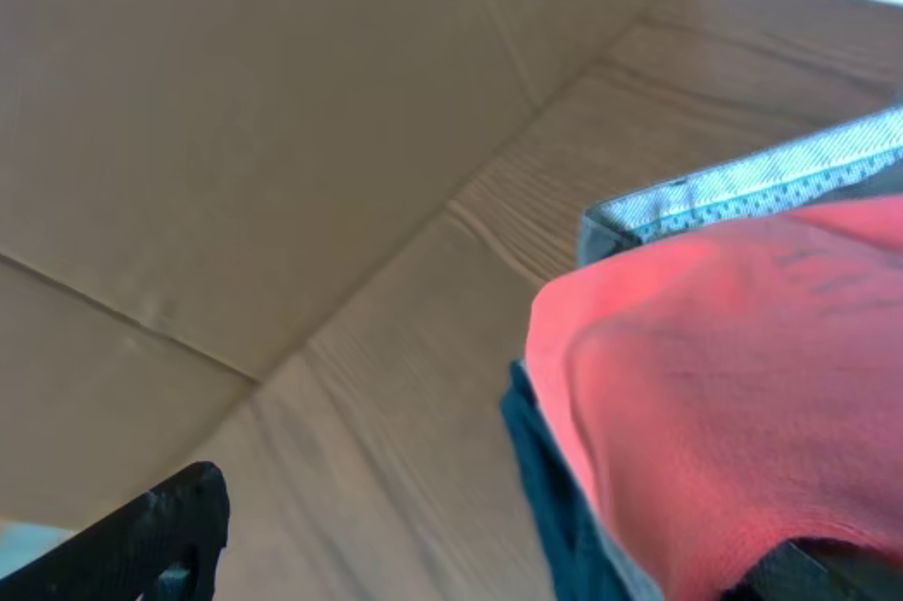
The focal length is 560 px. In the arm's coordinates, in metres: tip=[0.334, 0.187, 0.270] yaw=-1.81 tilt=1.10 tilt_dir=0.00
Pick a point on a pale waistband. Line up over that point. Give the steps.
Pale waistband: pixel (789, 166)
Going straight down, the gripper lands: below the image
Offset right in the image ~ 0.118 m
Offset up in the image ~ 0.199 m
Image right, in the arm's axes = (cos(yaw), sin(yaw)) = (cos(-1.81), sin(-1.81)) = (-0.237, -0.972)
Image up, in the arm's axes = (-sin(yaw), cos(yaw)) = (0.972, -0.237)
Move = offset right * image right + offset up * image up = 0.118 * (-0.237, -0.972) + 0.199 * (0.972, -0.237) = (0.165, -0.162) m
New position = tip + move = (0.334, 0.187) + (0.165, -0.162) = (0.499, 0.025) m
Distance to move = sqrt(0.165**2 + (-0.162)**2) = 0.231 m
Lined up before the move (within 0.02 m)? 0.231 >= 0.02, so no
